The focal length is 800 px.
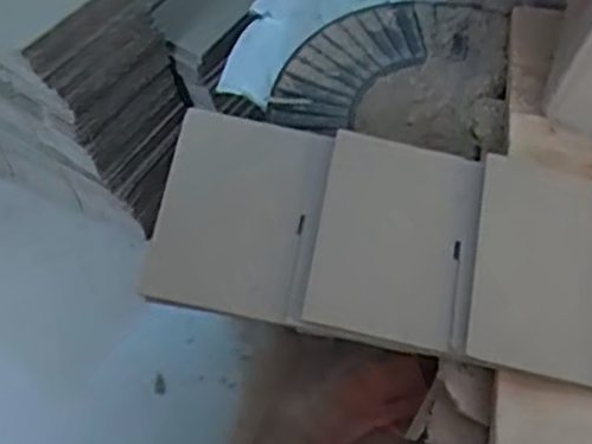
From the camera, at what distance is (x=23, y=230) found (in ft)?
2.91

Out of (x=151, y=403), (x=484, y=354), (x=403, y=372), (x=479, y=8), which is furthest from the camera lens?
(x=151, y=403)

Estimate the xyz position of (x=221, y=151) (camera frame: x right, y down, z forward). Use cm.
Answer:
(-4.8, -4.6, 51.9)

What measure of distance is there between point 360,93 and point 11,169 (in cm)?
48.2

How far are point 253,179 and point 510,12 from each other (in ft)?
0.86

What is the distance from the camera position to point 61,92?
28.37 inches

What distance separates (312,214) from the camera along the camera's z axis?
1.687 ft

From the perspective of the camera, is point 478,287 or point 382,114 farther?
point 382,114

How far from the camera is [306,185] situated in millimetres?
520

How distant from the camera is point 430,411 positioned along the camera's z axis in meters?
0.50

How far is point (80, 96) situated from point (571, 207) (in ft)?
1.48

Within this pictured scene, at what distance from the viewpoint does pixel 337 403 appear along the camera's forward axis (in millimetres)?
571

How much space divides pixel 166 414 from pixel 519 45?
0.48 meters

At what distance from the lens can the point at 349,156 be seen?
1.706 feet

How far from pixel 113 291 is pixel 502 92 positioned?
1.513 feet

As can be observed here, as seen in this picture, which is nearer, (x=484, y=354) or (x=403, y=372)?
(x=484, y=354)

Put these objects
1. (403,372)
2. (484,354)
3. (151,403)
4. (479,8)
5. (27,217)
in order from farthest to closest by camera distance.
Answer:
1. (27,217)
2. (151,403)
3. (479,8)
4. (403,372)
5. (484,354)

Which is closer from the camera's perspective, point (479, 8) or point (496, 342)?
point (496, 342)

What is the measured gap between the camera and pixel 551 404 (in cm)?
47.1

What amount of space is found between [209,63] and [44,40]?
7.70 inches

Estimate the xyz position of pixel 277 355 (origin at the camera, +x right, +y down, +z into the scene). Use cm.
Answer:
(-1.4, 10.1, 61.1)

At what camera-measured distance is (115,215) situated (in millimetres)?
864

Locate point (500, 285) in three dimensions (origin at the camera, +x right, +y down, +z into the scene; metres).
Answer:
(0.122, 0.038, 0.484)
